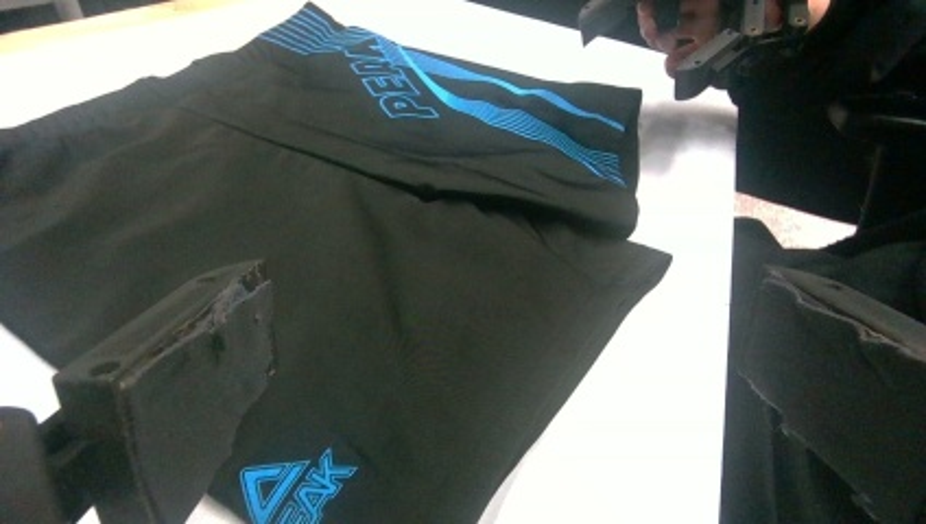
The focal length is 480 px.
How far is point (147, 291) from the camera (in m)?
0.190
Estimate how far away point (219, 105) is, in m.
0.304
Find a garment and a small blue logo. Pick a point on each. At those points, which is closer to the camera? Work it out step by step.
Garment: at (420, 175), depth ~ 26.5 cm
Small blue logo: at (287, 494), depth ~ 13.9 cm
Compare the depths: 13.9 < 26.5
Answer: small blue logo
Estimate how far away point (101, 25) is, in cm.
45.2
